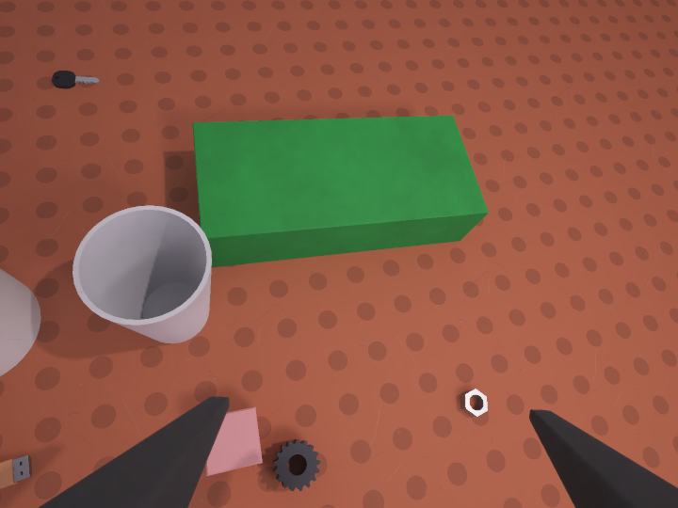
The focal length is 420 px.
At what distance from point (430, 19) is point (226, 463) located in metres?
0.565

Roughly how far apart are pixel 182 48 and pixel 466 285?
395 millimetres

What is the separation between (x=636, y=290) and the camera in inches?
17.28

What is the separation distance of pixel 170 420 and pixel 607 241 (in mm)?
465

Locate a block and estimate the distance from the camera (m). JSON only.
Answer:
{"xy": [235, 443], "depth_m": 0.283}

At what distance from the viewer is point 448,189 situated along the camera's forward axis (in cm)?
37.2

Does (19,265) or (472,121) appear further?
(472,121)

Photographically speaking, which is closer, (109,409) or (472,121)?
(109,409)

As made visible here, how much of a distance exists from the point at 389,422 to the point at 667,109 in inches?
22.55

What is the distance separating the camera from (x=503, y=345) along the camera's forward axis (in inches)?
15.22

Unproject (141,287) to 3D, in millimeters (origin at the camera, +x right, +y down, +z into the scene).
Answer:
(-154, 26, 327)

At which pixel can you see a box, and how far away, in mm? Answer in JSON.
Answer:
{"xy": [331, 186], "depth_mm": 351}

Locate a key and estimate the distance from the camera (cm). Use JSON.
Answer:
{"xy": [71, 79], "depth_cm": 41.4}

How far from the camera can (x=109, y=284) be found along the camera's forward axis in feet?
0.921

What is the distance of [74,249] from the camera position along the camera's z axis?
1.153 feet

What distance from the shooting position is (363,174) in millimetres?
362

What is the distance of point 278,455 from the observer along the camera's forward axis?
0.297 metres

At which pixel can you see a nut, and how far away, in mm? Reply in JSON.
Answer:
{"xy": [480, 403], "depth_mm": 356}

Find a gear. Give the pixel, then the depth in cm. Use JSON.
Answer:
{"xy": [305, 469], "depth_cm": 29.6}

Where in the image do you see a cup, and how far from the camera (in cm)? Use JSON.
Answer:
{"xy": [147, 272], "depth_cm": 32.1}

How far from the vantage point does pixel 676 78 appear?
0.602 meters

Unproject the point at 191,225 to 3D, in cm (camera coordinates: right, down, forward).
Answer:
(-9.3, -1.8, 26.5)

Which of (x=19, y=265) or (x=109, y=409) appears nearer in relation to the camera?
(x=109, y=409)
